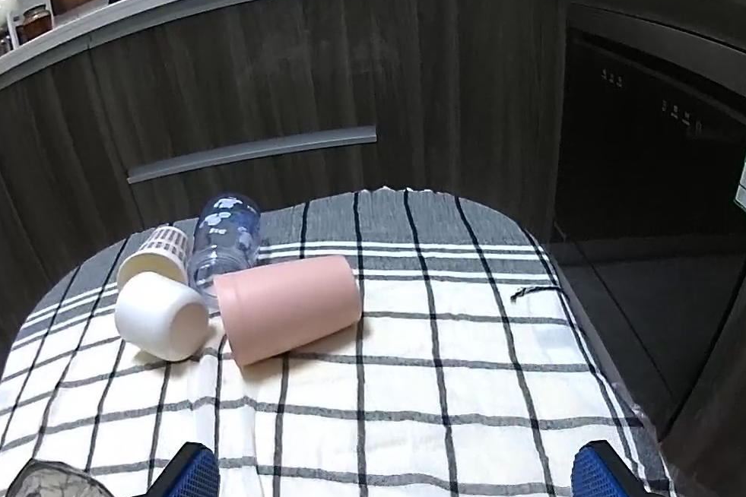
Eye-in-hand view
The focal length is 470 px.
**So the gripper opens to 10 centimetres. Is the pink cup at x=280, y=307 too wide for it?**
No.

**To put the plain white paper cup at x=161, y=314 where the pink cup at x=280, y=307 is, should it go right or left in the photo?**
right

